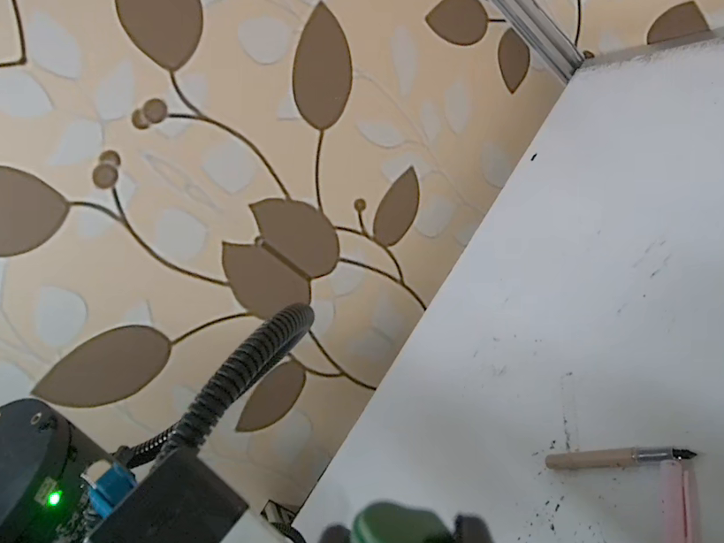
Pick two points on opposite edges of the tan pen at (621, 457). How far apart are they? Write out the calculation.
Physical size: about 11.5 cm
Edge pixels: (545, 463), (694, 452)
Apparent size = sqrt((694 - 545)^2 + (463 - 452)^2) = 149 px
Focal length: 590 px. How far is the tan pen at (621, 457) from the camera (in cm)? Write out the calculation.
Distance = focal length * physical size / apparent size = 590 * 11.5 / 149 = 45.5 cm
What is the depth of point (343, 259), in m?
0.817
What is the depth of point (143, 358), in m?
0.727
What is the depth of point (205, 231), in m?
0.744
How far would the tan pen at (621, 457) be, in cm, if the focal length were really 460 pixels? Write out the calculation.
Distance = focal length * physical size / apparent size = 460 * 11.5 / 149 = 35.5 cm
